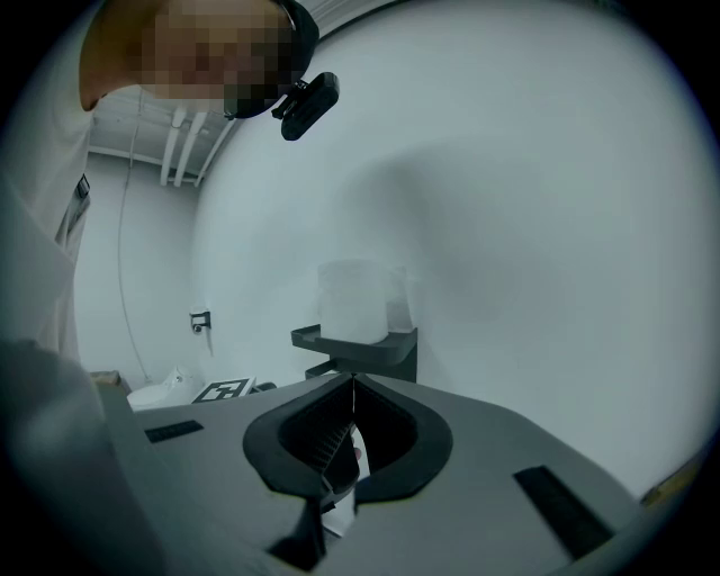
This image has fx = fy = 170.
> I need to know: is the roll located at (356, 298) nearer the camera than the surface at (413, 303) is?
Yes.
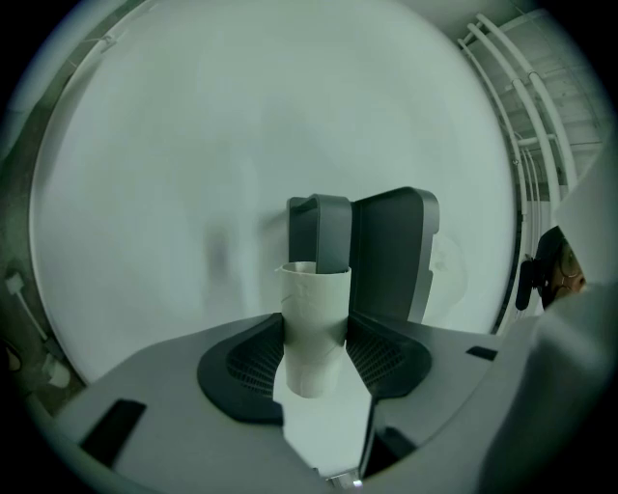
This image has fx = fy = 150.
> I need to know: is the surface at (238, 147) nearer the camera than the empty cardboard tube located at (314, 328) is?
No.
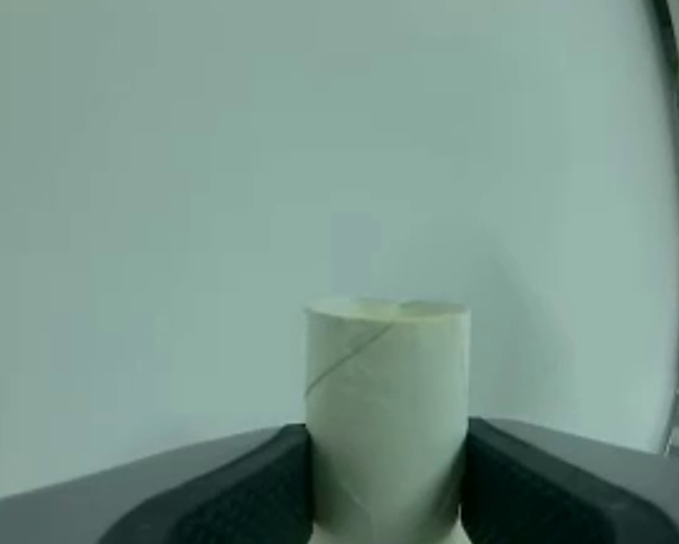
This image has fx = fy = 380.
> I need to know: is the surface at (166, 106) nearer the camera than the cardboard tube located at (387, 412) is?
No.
